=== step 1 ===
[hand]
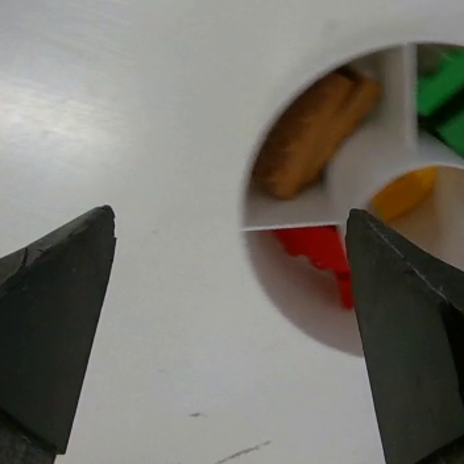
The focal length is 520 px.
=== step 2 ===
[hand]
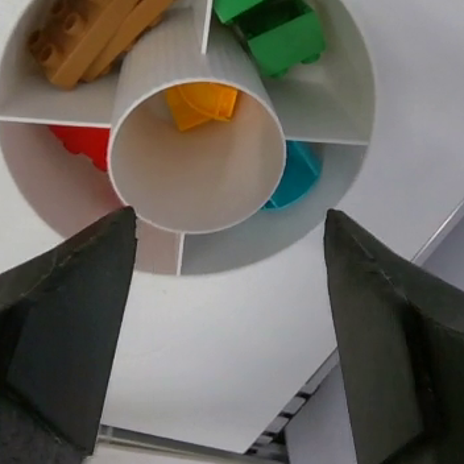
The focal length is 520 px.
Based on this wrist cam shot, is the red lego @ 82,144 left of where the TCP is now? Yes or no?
Yes.
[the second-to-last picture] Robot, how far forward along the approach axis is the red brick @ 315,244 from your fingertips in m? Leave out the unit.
0.050
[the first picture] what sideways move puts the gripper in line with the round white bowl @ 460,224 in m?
0.097 to the right
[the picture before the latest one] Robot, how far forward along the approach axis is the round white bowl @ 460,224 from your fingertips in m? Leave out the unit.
0.039
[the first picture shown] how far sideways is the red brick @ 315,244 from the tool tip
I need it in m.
0.039 to the right
